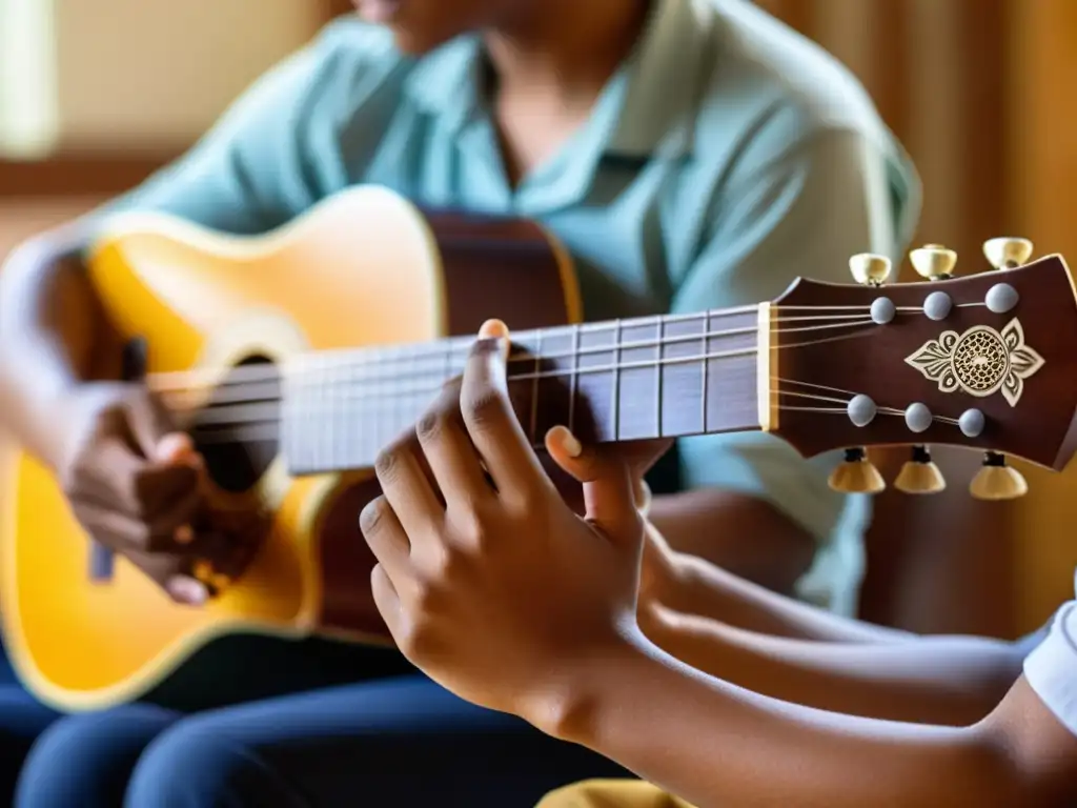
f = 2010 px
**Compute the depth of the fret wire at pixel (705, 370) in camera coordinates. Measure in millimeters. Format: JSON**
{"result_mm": 849}

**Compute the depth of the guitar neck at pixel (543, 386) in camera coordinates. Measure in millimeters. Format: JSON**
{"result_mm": 902}

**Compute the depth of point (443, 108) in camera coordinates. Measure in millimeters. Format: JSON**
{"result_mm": 1219}

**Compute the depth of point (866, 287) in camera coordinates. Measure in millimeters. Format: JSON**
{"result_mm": 813}

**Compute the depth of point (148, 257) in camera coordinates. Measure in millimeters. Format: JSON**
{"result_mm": 1263}

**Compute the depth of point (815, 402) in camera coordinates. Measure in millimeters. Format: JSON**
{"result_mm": 820}

